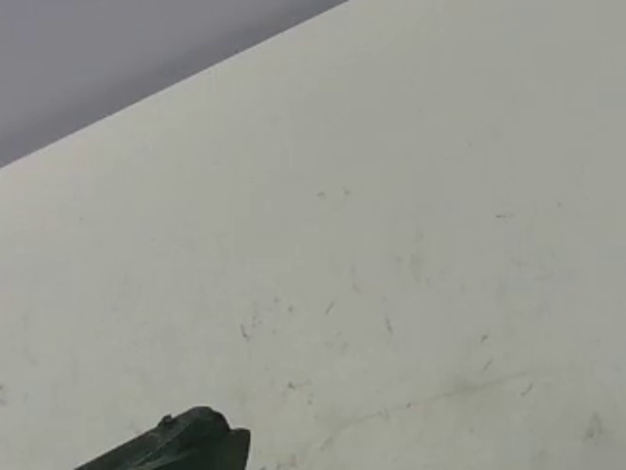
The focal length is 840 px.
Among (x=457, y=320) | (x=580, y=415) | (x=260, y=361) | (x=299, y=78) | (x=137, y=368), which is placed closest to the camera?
(x=580, y=415)

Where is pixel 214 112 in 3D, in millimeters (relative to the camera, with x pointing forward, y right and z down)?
(620, -65, -84)

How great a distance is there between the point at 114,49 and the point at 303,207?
0.214 metres

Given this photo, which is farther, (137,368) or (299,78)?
(299,78)

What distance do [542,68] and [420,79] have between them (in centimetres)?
8.0

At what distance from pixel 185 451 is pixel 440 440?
0.289 metres

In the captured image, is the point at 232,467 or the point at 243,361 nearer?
the point at 232,467

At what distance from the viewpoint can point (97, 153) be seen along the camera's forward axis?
2.137ft

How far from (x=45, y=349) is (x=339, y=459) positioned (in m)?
0.227

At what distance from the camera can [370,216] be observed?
19.68 inches

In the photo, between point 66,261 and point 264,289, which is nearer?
point 264,289

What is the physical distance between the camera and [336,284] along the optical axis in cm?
48.1

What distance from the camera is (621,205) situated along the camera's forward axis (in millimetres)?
427

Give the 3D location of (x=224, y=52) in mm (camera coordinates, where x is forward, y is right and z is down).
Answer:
(666, -62, -134)

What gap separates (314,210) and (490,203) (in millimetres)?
112

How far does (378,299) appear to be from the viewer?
0.461 meters

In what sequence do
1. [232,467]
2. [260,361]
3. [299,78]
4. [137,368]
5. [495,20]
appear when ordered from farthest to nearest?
[299,78], [495,20], [137,368], [260,361], [232,467]

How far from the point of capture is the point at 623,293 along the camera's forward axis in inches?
15.57

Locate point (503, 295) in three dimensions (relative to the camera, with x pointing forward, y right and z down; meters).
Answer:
(0.426, 0.099, 0.031)

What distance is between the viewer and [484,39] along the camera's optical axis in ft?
1.798

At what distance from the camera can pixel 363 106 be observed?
1.834 ft

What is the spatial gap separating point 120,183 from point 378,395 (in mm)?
277

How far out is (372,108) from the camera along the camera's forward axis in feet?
1.817
